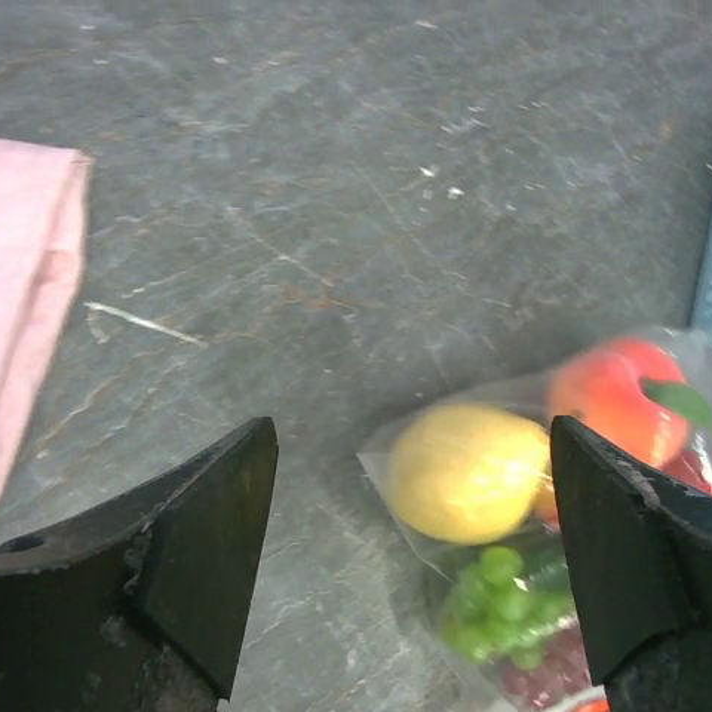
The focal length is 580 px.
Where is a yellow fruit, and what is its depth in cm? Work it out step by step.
Pixel: (467, 466)
Edges: (469, 405), (469, 543)
Apparent size = 543 - 405 = 138 px
Physical size ≈ 7.0 cm
Depth = focal length * physical size / apparent size = 580 * 7.0 / 138 = 29.4 cm
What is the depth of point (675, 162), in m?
0.514
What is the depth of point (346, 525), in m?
0.352
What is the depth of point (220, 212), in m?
0.365
